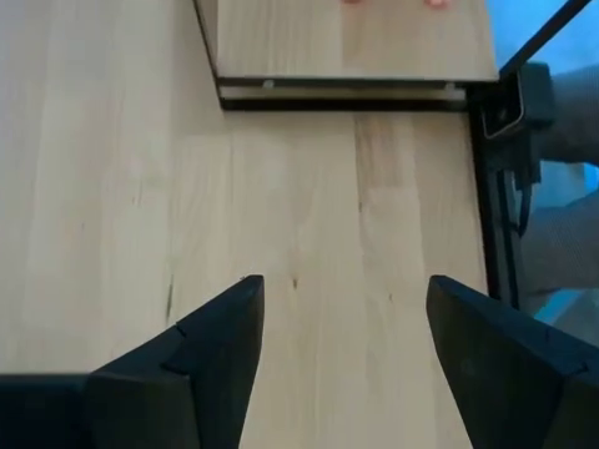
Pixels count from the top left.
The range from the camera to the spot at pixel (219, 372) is 2.8 in.
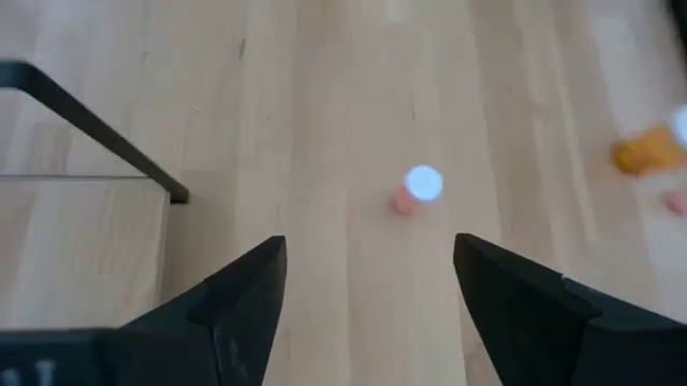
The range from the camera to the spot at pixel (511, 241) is 12.3 in.
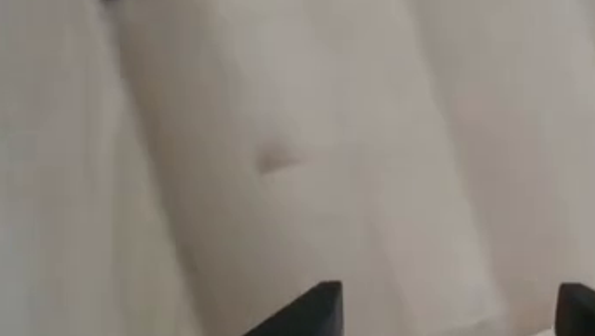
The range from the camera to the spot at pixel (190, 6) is 11.5 in.
